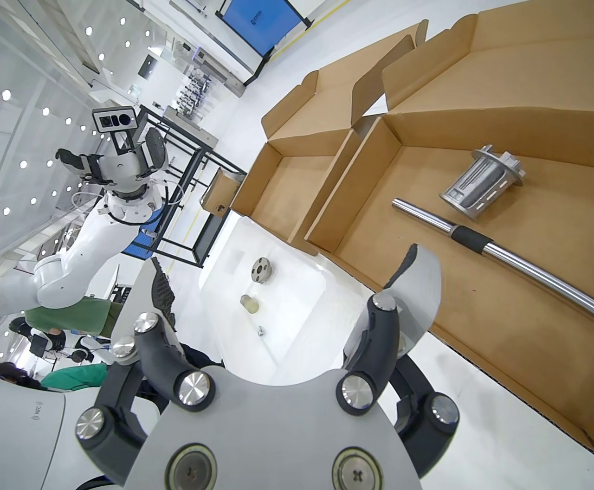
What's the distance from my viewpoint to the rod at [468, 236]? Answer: roughly 212 millimeters
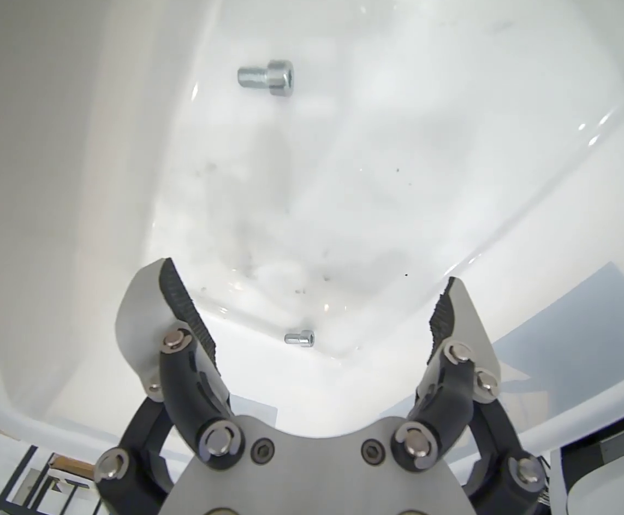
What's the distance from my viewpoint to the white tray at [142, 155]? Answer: roughly 132 millimeters
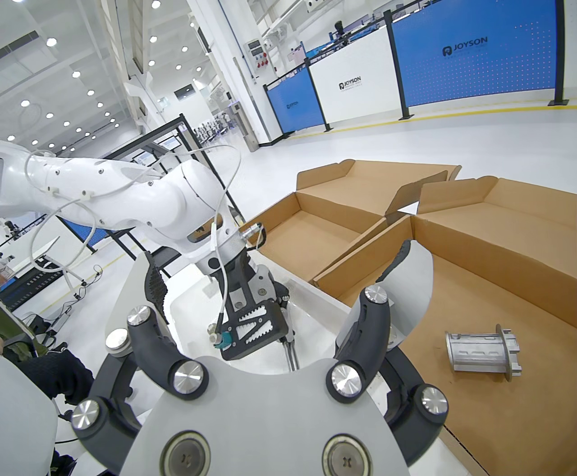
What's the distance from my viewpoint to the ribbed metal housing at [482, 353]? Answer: roughly 202 millimeters
